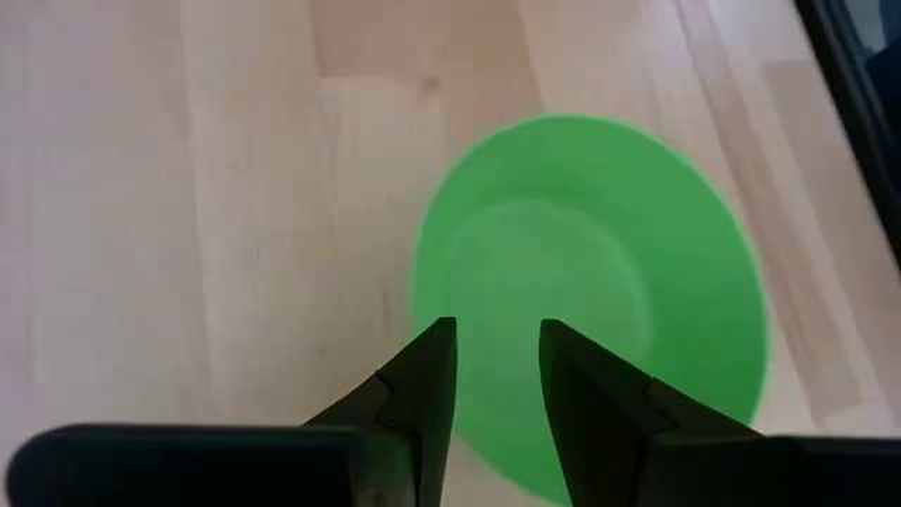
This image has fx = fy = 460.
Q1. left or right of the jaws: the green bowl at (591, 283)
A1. Right

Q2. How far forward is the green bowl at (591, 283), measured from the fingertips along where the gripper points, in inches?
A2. Roughly 3.0 in

